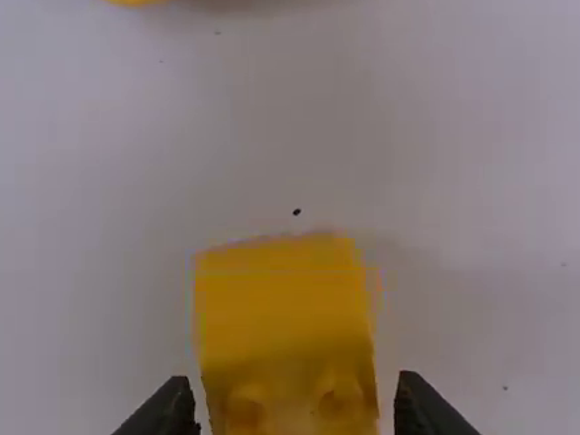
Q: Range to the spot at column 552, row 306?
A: It's roughly 11.7 centimetres from the lens.
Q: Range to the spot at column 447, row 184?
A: It's roughly 10.6 centimetres from the lens.
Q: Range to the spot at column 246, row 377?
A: It's roughly 8.6 centimetres from the lens.
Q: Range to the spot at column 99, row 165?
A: It's roughly 10.1 centimetres from the lens.
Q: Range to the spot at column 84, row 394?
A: It's roughly 11.8 centimetres from the lens.
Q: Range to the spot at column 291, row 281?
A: It's roughly 9.1 centimetres from the lens.
